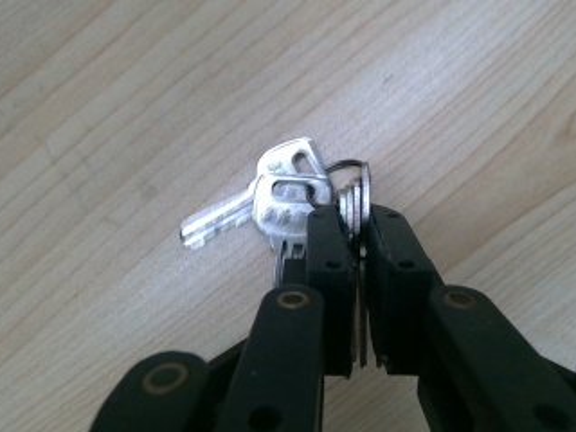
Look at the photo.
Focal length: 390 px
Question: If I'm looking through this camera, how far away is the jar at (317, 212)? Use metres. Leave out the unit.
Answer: not in view

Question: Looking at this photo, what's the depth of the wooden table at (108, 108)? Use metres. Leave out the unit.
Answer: 0.135

